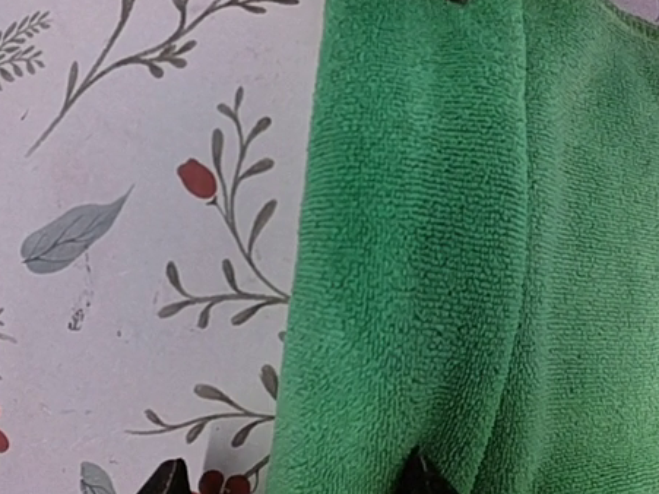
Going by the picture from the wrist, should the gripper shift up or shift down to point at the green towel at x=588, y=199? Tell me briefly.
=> Direction: up.
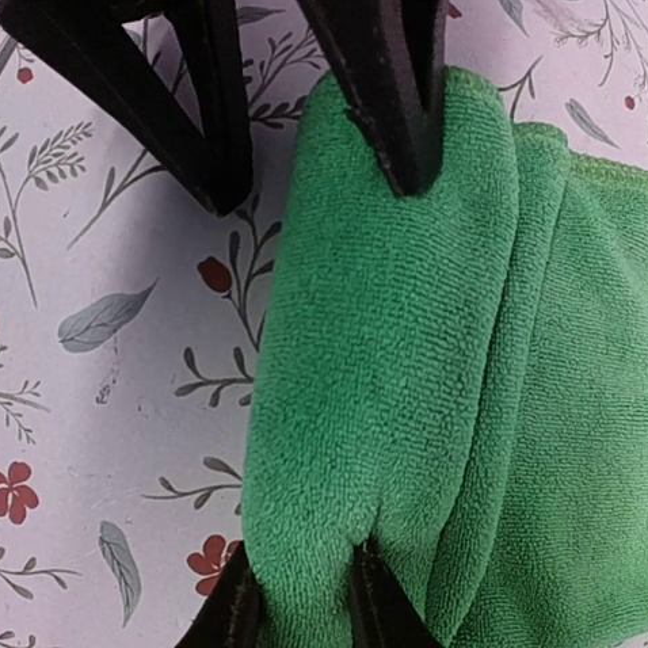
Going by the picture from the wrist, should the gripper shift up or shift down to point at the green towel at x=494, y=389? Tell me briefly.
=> Direction: up.
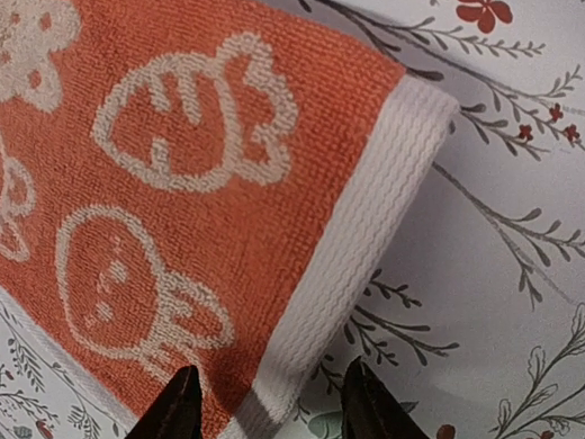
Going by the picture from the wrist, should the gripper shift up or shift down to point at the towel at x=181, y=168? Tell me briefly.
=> Direction: up.
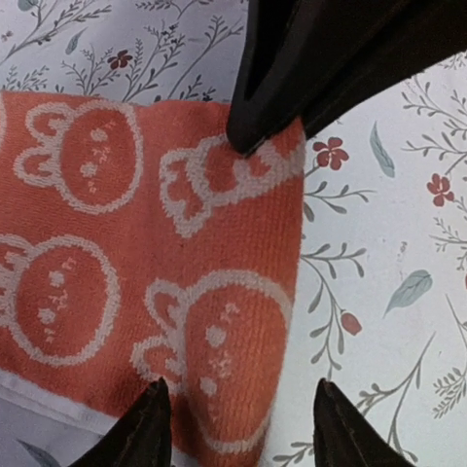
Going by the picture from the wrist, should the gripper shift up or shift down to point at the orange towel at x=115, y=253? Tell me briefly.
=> Direction: up.
